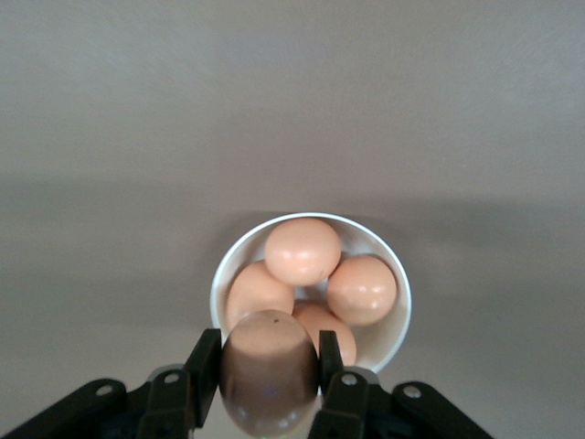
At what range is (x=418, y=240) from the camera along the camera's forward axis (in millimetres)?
245

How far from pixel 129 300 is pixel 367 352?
0.177 m

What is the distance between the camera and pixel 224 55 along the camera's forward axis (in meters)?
0.219

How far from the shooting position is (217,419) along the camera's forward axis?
289 mm

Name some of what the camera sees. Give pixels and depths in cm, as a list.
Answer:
- brown egg [267,370]: 13.9 cm

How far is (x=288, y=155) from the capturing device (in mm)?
233

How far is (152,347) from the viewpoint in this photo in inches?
10.78

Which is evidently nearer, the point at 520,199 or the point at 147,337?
the point at 520,199

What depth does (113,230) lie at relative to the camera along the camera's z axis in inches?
9.87

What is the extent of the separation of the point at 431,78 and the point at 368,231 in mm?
105

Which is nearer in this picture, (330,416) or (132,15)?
(330,416)

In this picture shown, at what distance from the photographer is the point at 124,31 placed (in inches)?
8.57

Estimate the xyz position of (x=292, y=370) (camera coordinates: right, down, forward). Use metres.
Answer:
(-0.001, 0.060, 0.140)

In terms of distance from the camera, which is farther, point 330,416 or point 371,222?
point 371,222

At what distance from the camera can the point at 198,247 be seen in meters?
0.252

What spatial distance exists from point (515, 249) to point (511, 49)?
129 mm

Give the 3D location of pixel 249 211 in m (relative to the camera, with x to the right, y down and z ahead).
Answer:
(-0.031, -0.006, 0.244)

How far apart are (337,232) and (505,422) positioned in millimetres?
216
